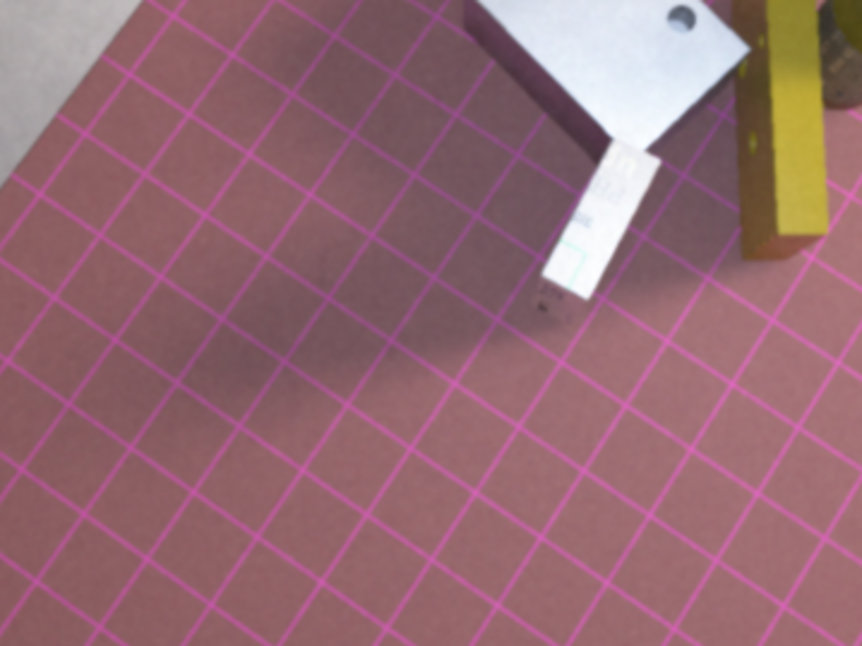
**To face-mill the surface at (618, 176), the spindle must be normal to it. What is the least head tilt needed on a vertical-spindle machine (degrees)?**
roughly 0 deg

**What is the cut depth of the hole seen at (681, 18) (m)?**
roughly 0.024 metres

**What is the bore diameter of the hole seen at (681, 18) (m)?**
roughly 0.015 metres

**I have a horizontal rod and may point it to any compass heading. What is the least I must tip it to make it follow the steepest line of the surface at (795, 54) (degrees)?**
roughly 0 deg

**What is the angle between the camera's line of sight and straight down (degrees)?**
roughly 6 deg

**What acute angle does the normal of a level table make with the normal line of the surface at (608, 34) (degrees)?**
roughly 0 deg

